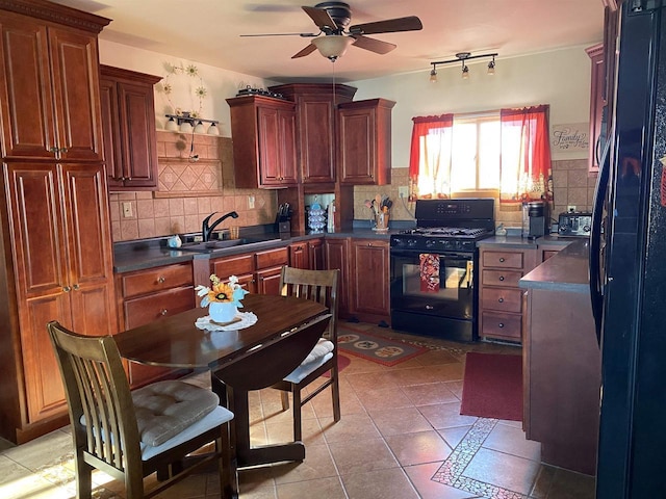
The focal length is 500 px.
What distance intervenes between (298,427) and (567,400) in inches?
50.9

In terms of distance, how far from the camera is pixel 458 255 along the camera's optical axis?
4180 mm

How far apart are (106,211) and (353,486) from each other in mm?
2128

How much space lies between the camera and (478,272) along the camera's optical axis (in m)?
4.16

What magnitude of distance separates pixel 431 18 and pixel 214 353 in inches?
102

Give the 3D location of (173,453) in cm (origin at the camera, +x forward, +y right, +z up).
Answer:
(187, -59, -76)

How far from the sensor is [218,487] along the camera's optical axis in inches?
91.0

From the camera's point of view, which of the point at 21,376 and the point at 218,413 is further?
the point at 21,376

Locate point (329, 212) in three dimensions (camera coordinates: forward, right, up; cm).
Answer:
(523, -4, 39)

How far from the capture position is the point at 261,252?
423 centimetres

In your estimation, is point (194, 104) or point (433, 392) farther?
point (194, 104)

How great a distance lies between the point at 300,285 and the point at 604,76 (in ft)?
7.17

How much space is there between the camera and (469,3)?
9.89 ft

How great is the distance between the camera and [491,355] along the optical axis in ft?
12.8

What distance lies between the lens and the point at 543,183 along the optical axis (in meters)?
4.32

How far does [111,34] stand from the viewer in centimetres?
352

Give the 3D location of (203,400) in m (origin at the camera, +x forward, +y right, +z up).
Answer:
(2.06, -0.53, -0.62)

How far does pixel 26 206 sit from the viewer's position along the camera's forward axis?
2668 mm

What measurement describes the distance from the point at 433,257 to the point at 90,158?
8.92ft

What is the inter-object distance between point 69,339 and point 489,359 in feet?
9.85

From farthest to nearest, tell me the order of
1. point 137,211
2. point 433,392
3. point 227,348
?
point 137,211 > point 433,392 > point 227,348

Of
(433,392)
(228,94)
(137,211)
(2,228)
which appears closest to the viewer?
(2,228)
